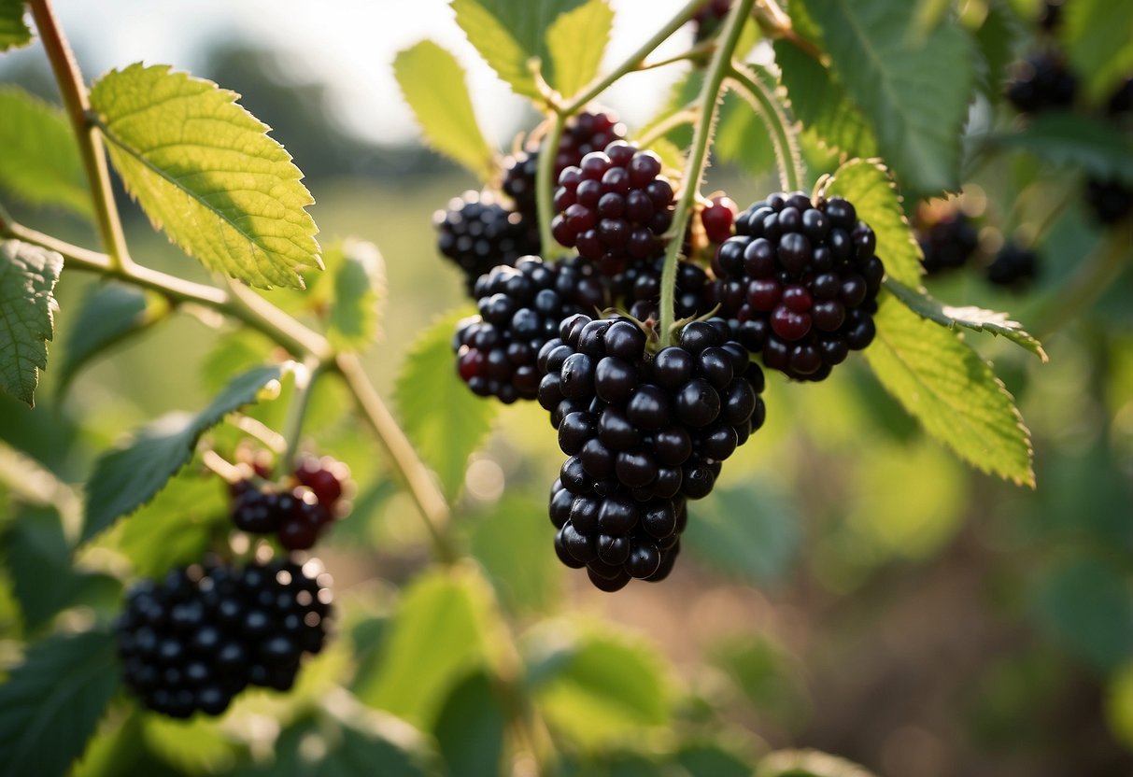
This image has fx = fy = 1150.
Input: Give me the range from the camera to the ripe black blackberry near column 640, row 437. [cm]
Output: 11.7 centimeters
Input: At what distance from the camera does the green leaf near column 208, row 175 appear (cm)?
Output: 13.9 centimeters
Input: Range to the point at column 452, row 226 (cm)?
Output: 16.3 centimeters
